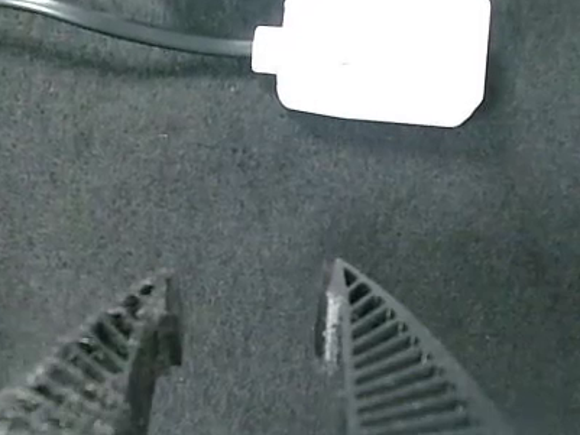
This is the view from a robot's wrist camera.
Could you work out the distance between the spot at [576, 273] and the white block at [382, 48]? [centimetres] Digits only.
7.4
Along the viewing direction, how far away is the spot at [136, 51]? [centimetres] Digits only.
17.7
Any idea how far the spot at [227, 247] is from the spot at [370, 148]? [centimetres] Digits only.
4.6
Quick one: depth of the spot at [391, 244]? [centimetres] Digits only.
17.1
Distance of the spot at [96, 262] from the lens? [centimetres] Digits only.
17.3
